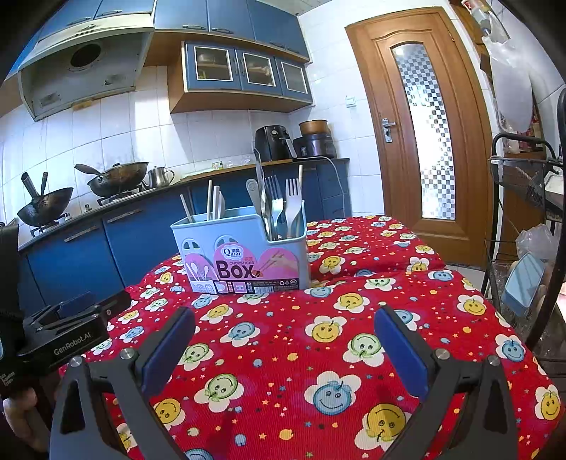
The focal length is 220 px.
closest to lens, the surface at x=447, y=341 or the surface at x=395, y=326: surface at x=395, y=326
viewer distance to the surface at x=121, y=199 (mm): 618
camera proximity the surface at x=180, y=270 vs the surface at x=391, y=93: surface at x=180, y=270
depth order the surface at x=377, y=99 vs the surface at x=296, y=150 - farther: surface at x=296, y=150
